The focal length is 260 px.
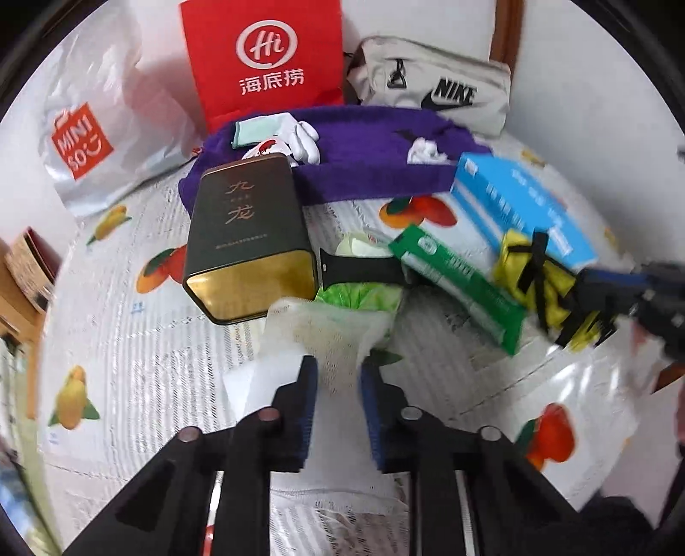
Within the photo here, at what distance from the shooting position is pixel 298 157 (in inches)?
9.57

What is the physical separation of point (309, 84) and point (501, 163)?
0.298 metres

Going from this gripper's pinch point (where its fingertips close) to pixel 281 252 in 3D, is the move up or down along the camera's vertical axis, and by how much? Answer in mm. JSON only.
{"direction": "up", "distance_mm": 59}

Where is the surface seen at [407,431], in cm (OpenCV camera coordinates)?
(2.2, 4.2, 7.2)

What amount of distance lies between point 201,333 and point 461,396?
0.617ft

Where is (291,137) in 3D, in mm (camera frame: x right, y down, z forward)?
(-52, -178, 251)

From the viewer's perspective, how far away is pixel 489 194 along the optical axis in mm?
199

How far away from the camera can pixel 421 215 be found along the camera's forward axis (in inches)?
9.59

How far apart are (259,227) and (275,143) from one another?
180 mm

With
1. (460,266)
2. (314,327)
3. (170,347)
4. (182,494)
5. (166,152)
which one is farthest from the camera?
(166,152)

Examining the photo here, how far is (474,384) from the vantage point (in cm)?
15.5

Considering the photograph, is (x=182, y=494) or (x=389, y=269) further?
(x=389, y=269)

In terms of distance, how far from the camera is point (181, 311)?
0.607ft

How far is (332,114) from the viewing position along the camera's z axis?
340 millimetres

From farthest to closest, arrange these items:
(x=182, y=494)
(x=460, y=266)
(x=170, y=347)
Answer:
1. (x=460, y=266)
2. (x=170, y=347)
3. (x=182, y=494)

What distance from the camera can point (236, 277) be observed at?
14.1cm

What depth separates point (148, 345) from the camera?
0.168m

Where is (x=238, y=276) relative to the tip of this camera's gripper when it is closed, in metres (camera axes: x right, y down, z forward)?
(-0.056, -0.046, 0.011)

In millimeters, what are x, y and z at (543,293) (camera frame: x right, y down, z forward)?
(139, -3, 138)

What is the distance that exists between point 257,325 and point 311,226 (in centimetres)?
10.4

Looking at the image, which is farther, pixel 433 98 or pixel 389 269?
pixel 433 98

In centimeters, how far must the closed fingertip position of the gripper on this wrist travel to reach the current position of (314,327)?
2.4

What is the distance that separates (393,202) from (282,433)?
0.238 meters

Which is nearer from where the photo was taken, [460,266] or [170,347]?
[170,347]

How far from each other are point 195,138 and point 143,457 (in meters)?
0.426

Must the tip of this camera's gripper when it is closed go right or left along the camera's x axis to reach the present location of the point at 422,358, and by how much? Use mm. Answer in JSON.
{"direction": "right", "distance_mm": 57}

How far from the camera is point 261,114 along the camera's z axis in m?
0.316
